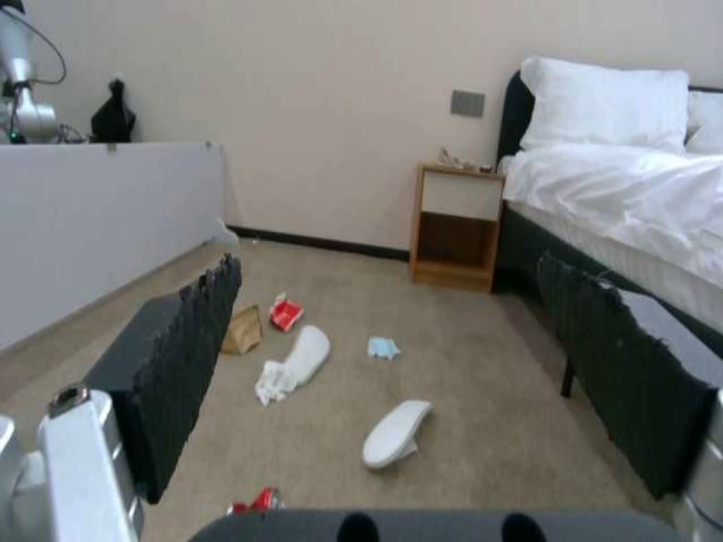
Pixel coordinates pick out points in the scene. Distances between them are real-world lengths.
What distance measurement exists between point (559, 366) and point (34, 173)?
167.7 cm

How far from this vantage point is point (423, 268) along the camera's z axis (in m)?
1.840

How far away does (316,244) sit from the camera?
86.09 inches

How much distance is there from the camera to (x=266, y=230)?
2.176 meters

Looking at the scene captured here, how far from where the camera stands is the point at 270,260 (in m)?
1.891

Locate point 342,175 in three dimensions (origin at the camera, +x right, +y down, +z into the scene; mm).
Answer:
(-119, -404, 2086)

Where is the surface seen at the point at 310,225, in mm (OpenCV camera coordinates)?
(-308, -198, 2150)

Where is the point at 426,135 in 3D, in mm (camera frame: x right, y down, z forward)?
(349, -558, 2013)

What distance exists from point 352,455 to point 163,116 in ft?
6.405

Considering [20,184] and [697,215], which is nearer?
[697,215]

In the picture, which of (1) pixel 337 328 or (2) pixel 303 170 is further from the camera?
(2) pixel 303 170

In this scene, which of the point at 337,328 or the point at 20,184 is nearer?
the point at 20,184

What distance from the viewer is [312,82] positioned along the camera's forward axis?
1.997 m

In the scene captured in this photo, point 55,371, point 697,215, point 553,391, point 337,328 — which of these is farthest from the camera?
point 337,328

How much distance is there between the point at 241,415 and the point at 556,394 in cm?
92.0

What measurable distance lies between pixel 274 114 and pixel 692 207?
1.853 metres

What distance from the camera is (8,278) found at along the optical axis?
96.3cm

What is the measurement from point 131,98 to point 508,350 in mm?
2224

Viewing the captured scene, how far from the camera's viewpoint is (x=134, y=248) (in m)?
1.425

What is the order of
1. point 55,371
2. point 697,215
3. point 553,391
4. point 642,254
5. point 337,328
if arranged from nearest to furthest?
1. point 697,215
2. point 642,254
3. point 55,371
4. point 553,391
5. point 337,328

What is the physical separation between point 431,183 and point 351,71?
0.669 m

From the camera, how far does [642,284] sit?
0.800m

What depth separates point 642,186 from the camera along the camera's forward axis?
0.793 meters
